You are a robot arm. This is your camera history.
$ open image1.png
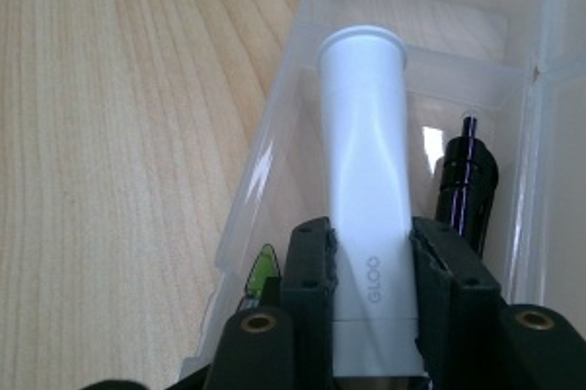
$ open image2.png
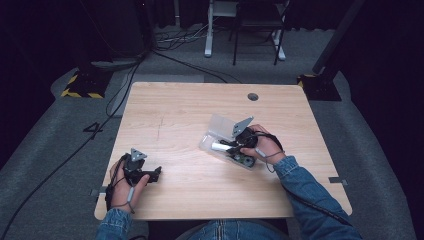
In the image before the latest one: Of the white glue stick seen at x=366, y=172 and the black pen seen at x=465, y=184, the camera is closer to the white glue stick.
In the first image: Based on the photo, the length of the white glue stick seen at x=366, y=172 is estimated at 7.5 centimetres.
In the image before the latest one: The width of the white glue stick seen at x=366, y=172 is 1.6 centimetres.
